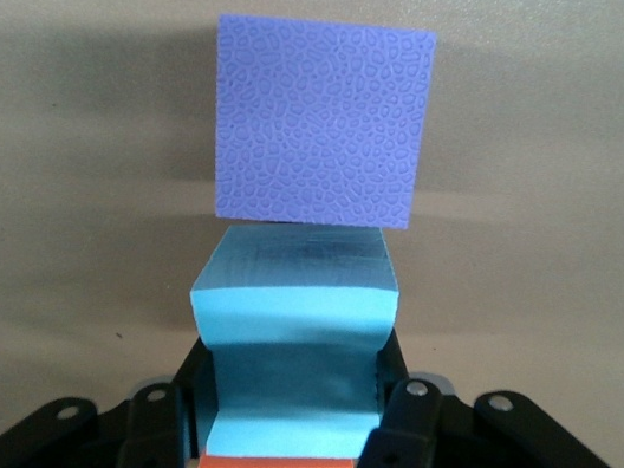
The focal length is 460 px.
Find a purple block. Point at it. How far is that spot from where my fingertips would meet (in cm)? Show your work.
Where the fingertips would meet: at (299, 352), depth ≈ 16.4 cm
Purple block: at (323, 123), depth ≈ 13.1 cm
Forward = object depth - fingertip depth = 13.1 - 16.4 = -3.3 cm
Right of the fingertips ≈ 0.9 cm
Down from the fingertips ≈ -7.8 cm
Straight-line distance = √(forward² + right² + down²) = √((-3.3)² + 0.9² + (-7.8)²) = 8.5 cm
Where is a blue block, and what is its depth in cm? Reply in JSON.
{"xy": [294, 357], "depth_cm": 13.3}
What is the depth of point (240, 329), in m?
0.130
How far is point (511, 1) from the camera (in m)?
0.178
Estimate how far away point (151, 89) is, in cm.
18.6
